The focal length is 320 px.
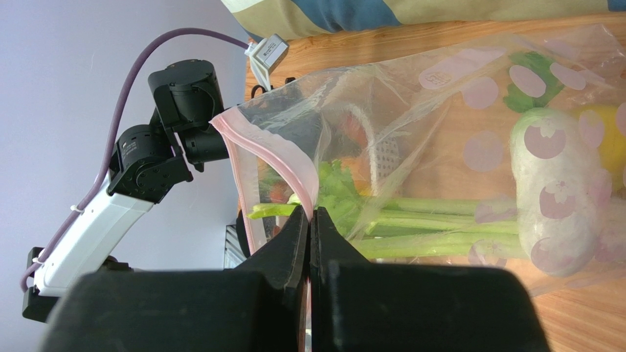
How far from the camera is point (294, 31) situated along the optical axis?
534mm

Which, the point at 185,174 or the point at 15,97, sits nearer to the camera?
the point at 185,174

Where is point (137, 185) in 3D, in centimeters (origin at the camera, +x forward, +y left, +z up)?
(34.4, 18.8, -1.2)

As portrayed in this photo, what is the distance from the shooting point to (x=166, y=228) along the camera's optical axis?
88.9 centimetres

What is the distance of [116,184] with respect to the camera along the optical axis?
1.106ft

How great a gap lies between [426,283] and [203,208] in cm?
96.3

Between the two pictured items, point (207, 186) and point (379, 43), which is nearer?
point (379, 43)

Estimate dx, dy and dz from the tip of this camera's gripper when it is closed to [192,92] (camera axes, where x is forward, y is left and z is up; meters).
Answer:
(0.168, 0.117, 0.101)

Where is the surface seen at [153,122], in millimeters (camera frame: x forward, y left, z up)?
(374, 185, 63)

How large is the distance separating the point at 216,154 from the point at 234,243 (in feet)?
2.034

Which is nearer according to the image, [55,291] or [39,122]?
[55,291]

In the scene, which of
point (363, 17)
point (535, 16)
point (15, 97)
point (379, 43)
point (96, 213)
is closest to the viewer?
point (535, 16)

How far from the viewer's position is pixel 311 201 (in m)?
0.133

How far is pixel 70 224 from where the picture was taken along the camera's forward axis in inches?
14.95

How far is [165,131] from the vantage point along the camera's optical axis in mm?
340

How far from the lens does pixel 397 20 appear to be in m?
0.383

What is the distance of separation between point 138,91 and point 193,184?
0.280 meters

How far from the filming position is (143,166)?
336 mm

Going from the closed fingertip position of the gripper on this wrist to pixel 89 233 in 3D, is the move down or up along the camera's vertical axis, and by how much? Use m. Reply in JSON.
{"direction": "down", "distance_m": 0.051}

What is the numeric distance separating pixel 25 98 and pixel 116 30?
0.234 m

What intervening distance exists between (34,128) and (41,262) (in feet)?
1.395

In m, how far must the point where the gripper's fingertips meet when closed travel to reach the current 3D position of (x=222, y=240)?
0.913

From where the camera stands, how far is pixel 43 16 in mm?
631

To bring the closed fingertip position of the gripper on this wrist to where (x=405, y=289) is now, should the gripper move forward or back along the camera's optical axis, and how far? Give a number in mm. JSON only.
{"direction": "back", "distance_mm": 117}

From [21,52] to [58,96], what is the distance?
96mm

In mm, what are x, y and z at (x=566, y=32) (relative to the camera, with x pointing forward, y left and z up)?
(305, -251, 139)

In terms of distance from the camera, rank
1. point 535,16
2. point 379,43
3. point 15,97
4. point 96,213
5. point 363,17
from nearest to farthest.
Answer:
point 535,16
point 96,213
point 363,17
point 379,43
point 15,97
